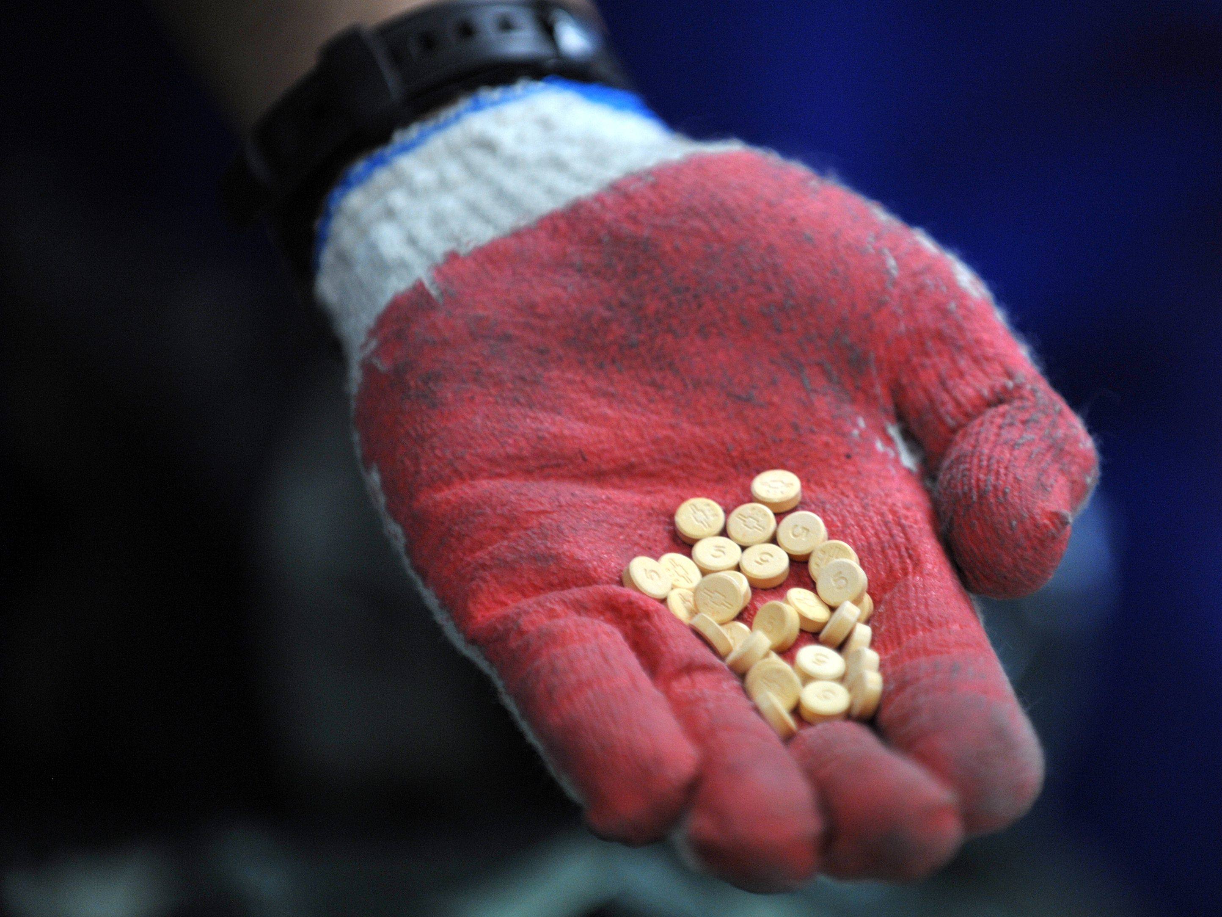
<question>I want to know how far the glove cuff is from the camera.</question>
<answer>31.8 cm.</answer>
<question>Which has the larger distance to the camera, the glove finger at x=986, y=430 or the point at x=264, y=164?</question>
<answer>The point at x=264, y=164.</answer>
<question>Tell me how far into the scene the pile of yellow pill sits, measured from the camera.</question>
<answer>26.3 cm.</answer>
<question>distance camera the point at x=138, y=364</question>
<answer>43.8 cm.</answer>
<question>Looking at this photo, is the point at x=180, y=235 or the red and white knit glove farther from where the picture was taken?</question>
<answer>The point at x=180, y=235.</answer>
